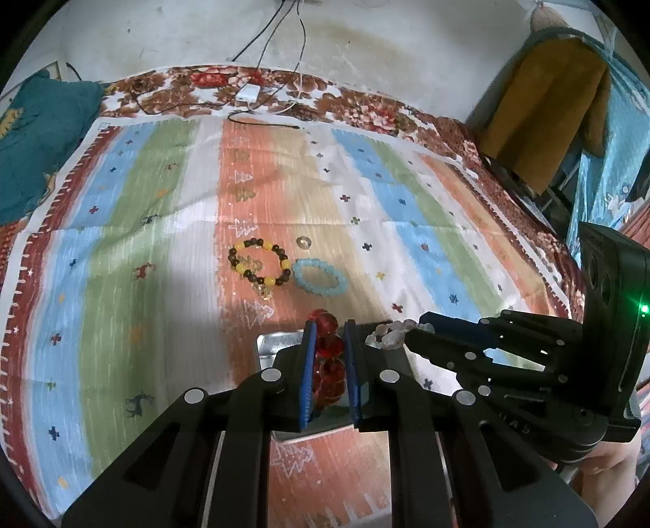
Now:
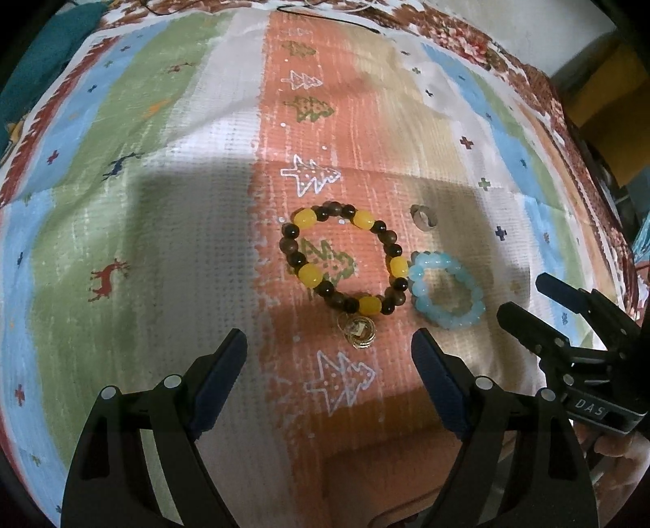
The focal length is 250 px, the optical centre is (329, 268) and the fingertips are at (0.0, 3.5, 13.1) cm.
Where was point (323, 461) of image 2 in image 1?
[246, 354]
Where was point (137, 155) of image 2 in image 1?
[158, 216]
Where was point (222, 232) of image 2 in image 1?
[201, 252]
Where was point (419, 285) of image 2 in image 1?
[299, 273]
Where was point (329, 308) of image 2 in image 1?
[250, 282]
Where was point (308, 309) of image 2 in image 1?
[240, 283]
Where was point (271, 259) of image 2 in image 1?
[223, 263]
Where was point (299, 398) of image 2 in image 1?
[234, 319]
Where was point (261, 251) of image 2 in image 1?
[219, 260]
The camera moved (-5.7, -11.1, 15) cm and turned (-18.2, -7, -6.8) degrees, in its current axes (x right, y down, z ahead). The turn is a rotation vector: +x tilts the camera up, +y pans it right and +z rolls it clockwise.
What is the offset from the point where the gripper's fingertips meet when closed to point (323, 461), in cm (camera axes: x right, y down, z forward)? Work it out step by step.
Match in image 1: (246, 354)
Lens distortion: too large to triangulate
Depth by eye ≈ 11.4 cm
Right of the camera ≈ -0.4 cm
Down from the camera ≈ 11.2 cm
From the fingertips = (right, down, depth) - fingertips = (-0.4, 11.2, 11.4) - (0.0, 3.5, 13.1) = (-0.4, 7.7, -1.7) cm
Between the fingers? no
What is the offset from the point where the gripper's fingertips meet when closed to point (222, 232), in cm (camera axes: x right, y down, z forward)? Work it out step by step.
Match in image 1: (201, 252)
Lens distortion: small
Corrected for the turn = (201, 252) rotated by (18.2, 7, 6.8) degrees = (237, 157)
Parallax in y = 157 - 232 = -75 px
Pixels from centre = 157 - 268 = -111 px
Depth = (focal length × move down - pixels from centre × move ahead) / parallax = (250 × (-11.1) - (-111) × 15) / (-75) = (-2775 - (-1665)) / (-75) = -1110 / (-75) = 14.8 cm
Right of the camera ≈ -6.9 cm
Down from the camera ≈ -2.3 cm
From the fingertips = (right, down, depth) - fingertips = (-6.9, -2.3, 14.8) - (0.0, 3.5, 13.1) = (-6.9, -5.8, 1.7) cm
Between the fingers? no
